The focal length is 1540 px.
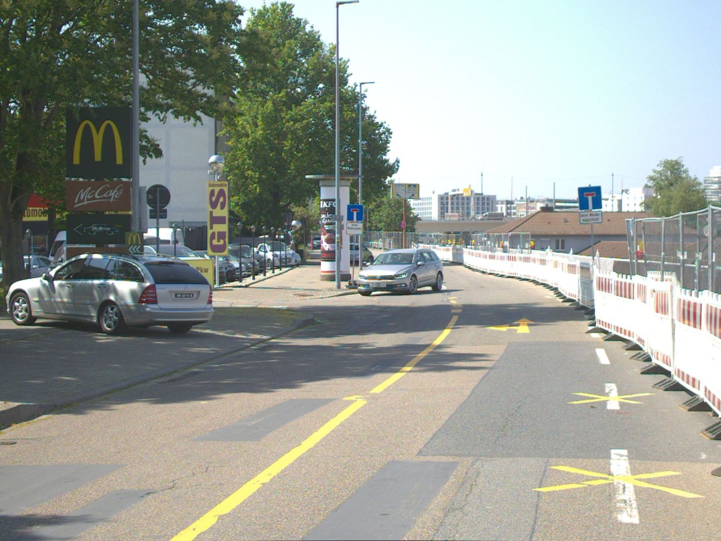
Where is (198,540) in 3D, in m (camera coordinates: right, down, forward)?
(-0.86, 1.42, 8.20)

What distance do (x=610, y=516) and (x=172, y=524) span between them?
2481 mm

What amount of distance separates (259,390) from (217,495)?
7.56 meters

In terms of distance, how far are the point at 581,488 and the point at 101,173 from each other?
84.0 ft

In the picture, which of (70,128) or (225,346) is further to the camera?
(70,128)

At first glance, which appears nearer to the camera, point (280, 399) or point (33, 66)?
point (280, 399)

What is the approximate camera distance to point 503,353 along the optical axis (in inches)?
883

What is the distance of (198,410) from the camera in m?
15.1

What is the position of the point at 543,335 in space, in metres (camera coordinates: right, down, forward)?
(3.21, 1.12, 27.00)

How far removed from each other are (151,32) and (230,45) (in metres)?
4.32

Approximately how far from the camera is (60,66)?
32.2m

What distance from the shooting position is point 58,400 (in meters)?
15.9

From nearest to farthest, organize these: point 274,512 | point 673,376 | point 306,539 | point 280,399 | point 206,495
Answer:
1. point 306,539
2. point 274,512
3. point 206,495
4. point 280,399
5. point 673,376

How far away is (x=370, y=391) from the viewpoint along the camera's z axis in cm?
1685

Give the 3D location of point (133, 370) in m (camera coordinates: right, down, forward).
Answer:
(-2.93, 1.29, 19.92)

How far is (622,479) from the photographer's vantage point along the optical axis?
1021cm

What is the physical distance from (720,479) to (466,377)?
26.7ft

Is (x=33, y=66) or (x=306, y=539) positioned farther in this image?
(x=33, y=66)

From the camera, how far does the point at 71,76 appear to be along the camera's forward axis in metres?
32.8

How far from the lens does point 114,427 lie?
13877 millimetres

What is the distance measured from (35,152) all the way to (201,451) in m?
22.5

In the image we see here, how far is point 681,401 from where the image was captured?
1550 centimetres

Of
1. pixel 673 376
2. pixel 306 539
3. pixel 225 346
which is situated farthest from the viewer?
pixel 225 346
